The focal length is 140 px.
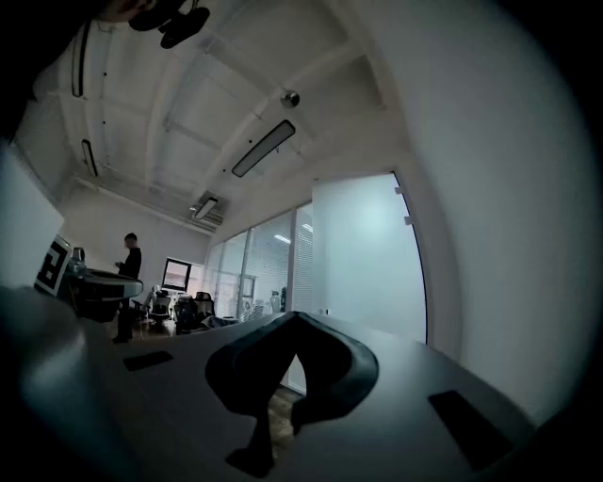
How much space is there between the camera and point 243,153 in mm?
2541

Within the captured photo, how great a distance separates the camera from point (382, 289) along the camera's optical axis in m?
1.036

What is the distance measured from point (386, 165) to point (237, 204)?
3429 mm

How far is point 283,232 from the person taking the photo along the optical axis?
205.0 centimetres

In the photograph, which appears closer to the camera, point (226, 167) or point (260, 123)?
point (260, 123)

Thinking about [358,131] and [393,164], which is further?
[358,131]

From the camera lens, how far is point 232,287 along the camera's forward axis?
8.244 ft

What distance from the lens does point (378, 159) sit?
55.53 inches

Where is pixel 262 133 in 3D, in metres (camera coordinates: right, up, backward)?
(-0.709, 1.953, -2.164)

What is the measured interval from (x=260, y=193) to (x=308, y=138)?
1460 mm

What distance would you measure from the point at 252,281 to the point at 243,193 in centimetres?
245.8

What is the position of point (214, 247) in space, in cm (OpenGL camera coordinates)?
(-255.2, -17.6, -378.5)

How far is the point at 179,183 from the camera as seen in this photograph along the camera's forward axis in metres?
2.932

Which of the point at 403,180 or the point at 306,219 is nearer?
the point at 403,180

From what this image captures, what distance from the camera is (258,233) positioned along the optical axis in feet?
8.064

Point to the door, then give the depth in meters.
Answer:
(363,254), 1.205 meters

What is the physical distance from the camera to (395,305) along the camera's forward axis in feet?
3.087

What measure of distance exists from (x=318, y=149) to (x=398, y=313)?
2.482 metres
